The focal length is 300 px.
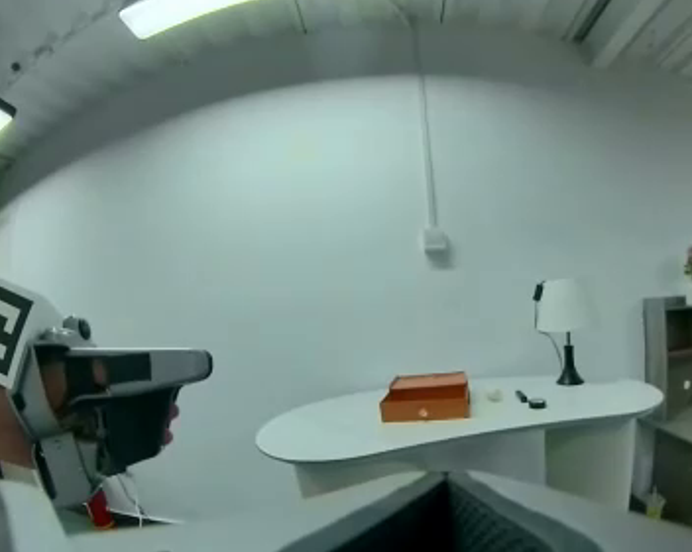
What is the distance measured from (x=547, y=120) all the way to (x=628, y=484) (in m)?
1.587

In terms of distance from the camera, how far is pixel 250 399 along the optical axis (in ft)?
4.081

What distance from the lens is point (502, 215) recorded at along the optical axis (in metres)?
1.140

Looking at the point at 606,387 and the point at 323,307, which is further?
the point at 323,307

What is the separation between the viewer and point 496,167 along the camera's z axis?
3.852 feet

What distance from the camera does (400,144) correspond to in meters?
1.268

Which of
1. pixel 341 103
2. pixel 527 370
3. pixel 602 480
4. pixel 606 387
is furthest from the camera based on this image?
pixel 341 103

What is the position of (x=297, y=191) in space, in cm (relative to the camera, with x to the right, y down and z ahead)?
(-21.1, -35.8, 132.1)

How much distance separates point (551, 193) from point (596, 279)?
0.457 metres

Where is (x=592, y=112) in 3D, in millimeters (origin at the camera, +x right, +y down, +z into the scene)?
(1187, -933, 1124)

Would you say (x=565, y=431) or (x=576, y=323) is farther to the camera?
(x=576, y=323)

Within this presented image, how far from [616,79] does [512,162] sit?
1.015 meters

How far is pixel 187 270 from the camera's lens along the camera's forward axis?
137.8 cm

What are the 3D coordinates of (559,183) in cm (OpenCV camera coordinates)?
(92.9, -46.7, 110.9)

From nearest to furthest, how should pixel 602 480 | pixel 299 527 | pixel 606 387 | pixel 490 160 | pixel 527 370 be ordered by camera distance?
pixel 299 527, pixel 602 480, pixel 606 387, pixel 527 370, pixel 490 160

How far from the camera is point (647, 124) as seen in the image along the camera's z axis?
105.2 centimetres

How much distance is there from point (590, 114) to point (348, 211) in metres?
1.341

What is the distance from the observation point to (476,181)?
3.877 feet

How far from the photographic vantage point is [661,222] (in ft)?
3.184

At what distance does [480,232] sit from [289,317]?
0.859 metres

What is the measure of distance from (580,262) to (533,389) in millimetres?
677

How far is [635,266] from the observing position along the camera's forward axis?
976 millimetres

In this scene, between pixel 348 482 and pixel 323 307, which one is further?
pixel 323 307
